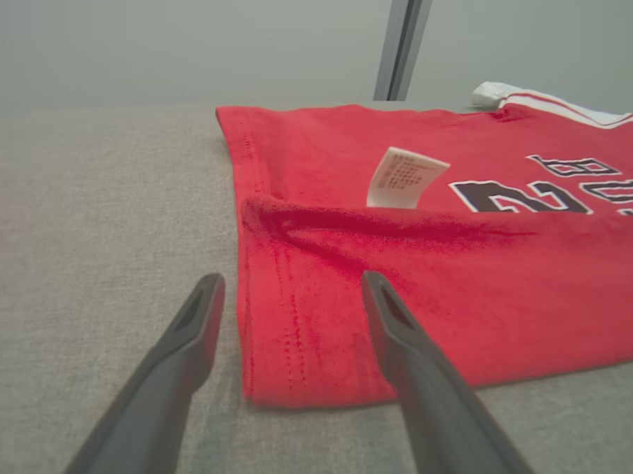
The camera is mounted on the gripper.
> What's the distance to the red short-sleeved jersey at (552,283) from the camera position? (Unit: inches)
The red short-sleeved jersey at (552,283) has a depth from the camera of 6.2 inches.
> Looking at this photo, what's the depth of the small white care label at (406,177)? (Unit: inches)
The distance from the camera to the small white care label at (406,177) is 6.1 inches.
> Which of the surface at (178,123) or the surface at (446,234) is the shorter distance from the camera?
In this photo, of the surface at (178,123) and the surface at (446,234), the one closer to the camera is the surface at (446,234).
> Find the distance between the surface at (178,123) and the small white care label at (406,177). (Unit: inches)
The 3D distance between the surface at (178,123) and the small white care label at (406,177) comes to 8.5 inches.
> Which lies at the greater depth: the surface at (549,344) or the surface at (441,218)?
Of the surface at (549,344) and the surface at (441,218), the one sitting further away is the surface at (441,218).
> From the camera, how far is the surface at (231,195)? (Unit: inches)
The estimated depth of the surface at (231,195) from the camera is 8.0 inches.
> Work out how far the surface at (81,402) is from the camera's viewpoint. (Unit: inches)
The z-distance from the camera to the surface at (81,402) is 4.5 inches.
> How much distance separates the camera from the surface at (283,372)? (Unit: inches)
The z-distance from the camera to the surface at (283,372) is 4.8 inches.
